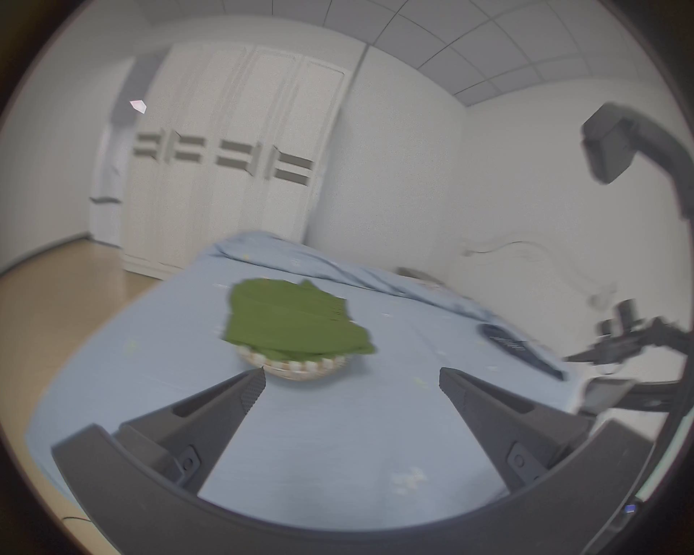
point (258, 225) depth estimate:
126 cm
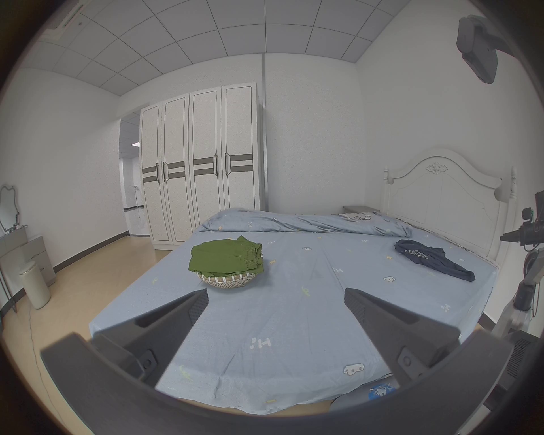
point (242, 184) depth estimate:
156 cm
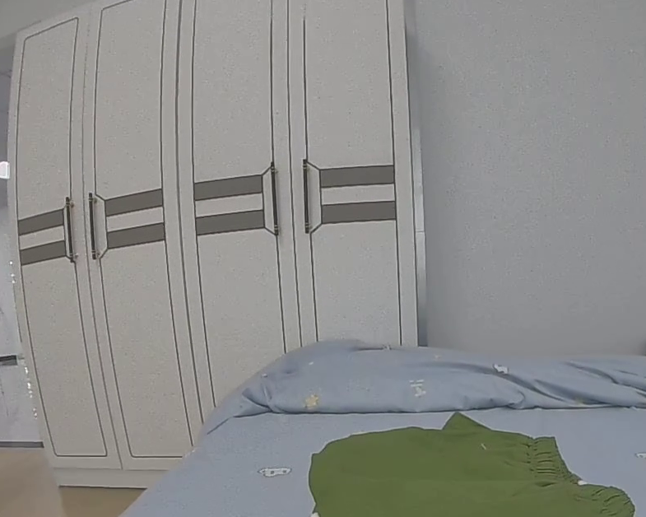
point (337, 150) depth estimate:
147 cm
